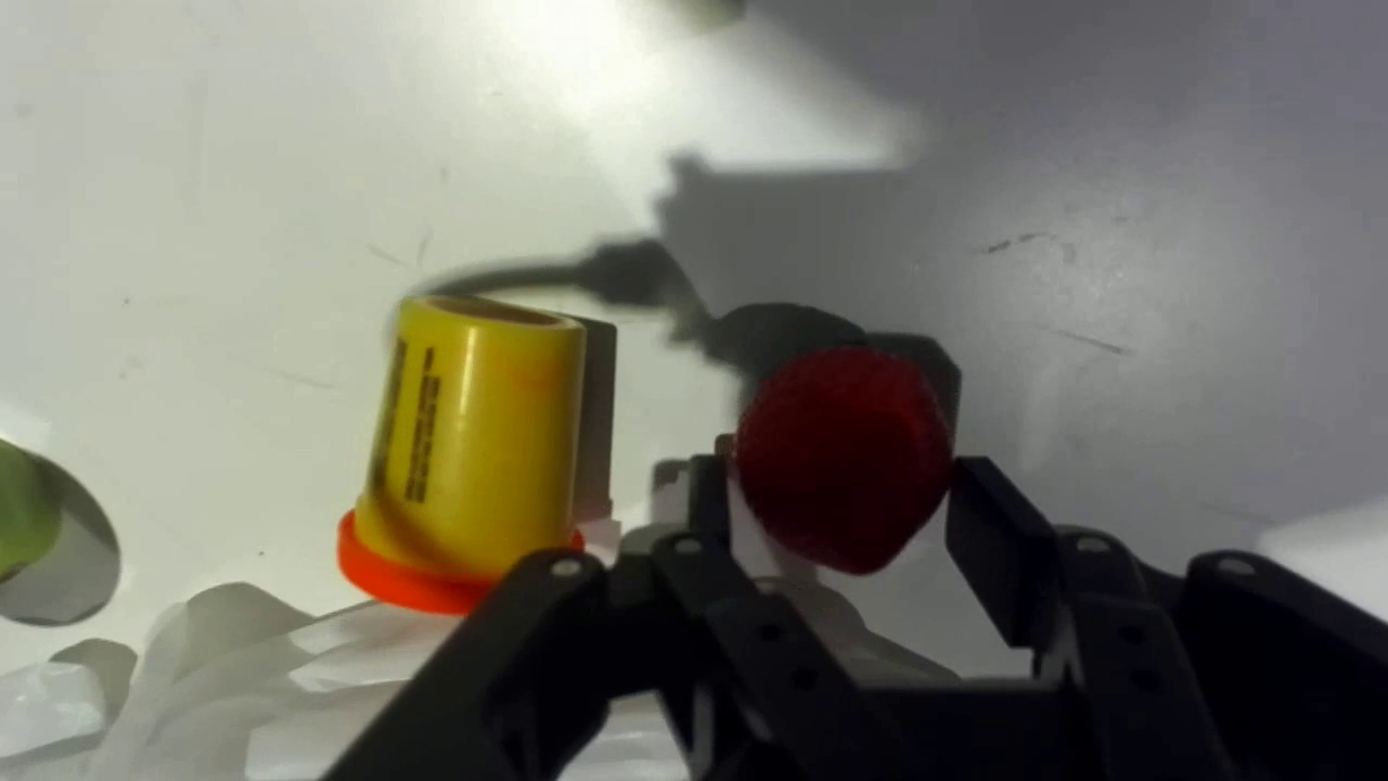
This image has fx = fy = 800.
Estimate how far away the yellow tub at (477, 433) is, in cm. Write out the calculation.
Real size ≈ 4.1 cm
Edge pixels: (376, 431), (576, 485)
Apparent size = √((576 - 376)² + (485 - 431)²) = 207 px
Depth = focal length · real size / apparent size = 800 · 4.1 / 207 = 15.8 cm
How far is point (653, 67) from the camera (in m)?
0.167
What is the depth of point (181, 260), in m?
0.186
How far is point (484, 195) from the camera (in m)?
0.177
